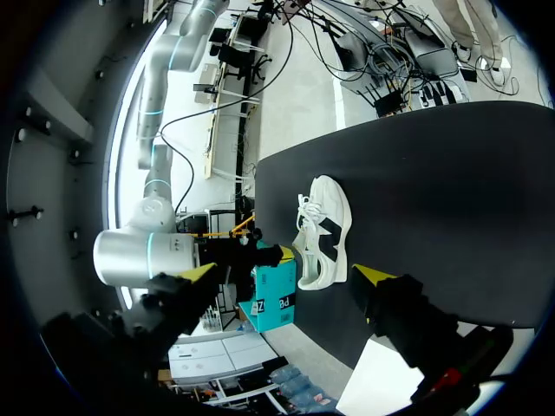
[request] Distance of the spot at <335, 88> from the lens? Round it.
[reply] ~1.4 m
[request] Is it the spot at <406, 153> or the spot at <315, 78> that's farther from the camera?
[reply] the spot at <315, 78>
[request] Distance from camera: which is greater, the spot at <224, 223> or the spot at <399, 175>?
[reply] the spot at <224, 223>
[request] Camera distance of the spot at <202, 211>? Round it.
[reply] ~3.2 m
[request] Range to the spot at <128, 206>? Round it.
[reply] ~2.4 m
